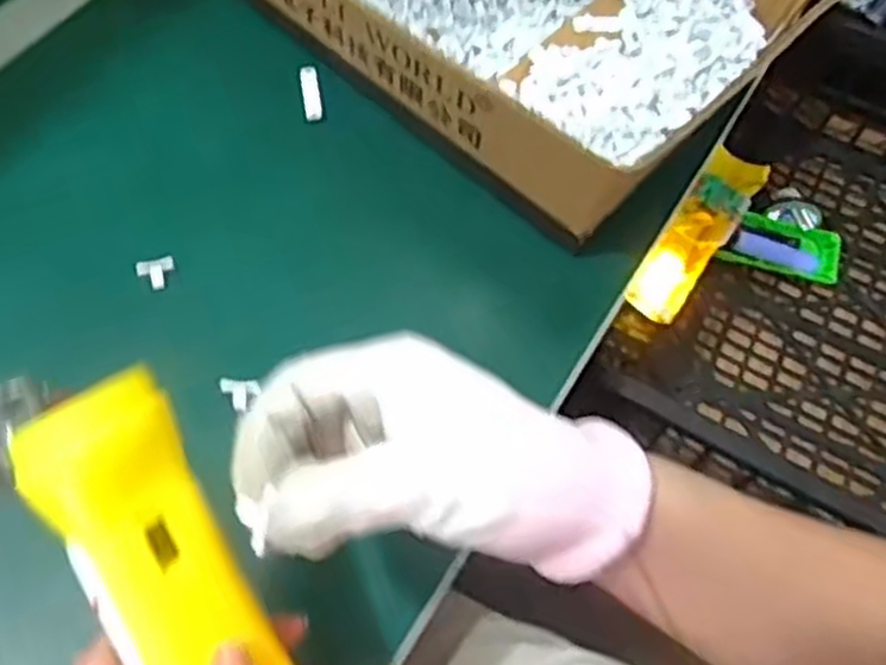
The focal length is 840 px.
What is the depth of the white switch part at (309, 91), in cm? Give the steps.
Endpoints: (306, 65), (316, 122)
Real size ~ 3.6 cm
Apparent size = sqrt((316 - 306)**2 + (122 - 65)**2) = 58 px
Depth = focal length * real size / apparent size = 840 * 3.6 / 58 = 52.1 cm
